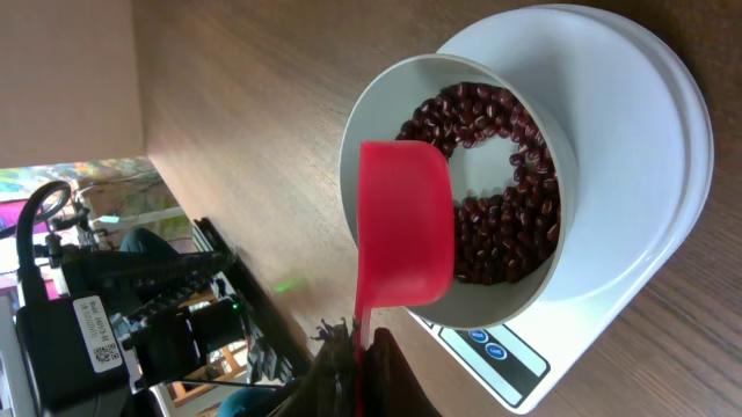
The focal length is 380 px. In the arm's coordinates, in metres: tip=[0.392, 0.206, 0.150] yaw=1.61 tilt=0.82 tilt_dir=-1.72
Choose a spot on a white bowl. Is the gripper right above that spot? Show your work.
White bowl: pixel (475, 306)
Where the gripper would land: (542, 240)
Gap right in the picture ≈ -0.020 m
Gap up in the picture ≈ -0.035 m
Picture right, in the arm's axes = (cos(yaw), sin(yaw)) = (cos(1.61), sin(1.61)) = (-0.039, 0.999)
Picture up, in the arm's axes = (-sin(yaw), cos(yaw)) = (-0.999, -0.039)
Move = gap right · picture right + gap up · picture up = -0.020 · (-0.039, 0.999) + (-0.035) · (-0.999, -0.039) = (0.036, -0.019) m
Target = tip + move = (0.392, 0.206) + (0.036, -0.019) = (0.428, 0.187) m
Length of the move = √(0.036² + (-0.019)²) = 0.041 m
Lined up (within 0.02 m)? 0.041 ≥ 0.02, so no
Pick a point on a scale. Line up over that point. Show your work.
Scale: pixel (588, 64)
Where the gripper would land: (542, 240)
Gap right in the picture ≈ 0.003 m
Gap up in the picture ≈ 0.073 m
Picture right, in the arm's axes = (cos(yaw), sin(yaw)) = (cos(1.61), sin(1.61)) = (-0.039, 0.999)
Picture up, in the arm's axes = (-sin(yaw), cos(yaw)) = (-0.999, -0.039)
Move = gap right · picture right + gap up · picture up = 0.003 · (-0.039, 0.999) + 0.073 · (-0.999, -0.039) = (-0.073, 0.000) m
Target = tip + move = (0.392, 0.206) + (-0.073, 0.000) = (0.319, 0.206) m
Length of the move = √((-0.073)² + 0.000²) = 0.073 m
Lined up to begin with (within 0.02 m)? 0.073 ≥ 0.02, so no
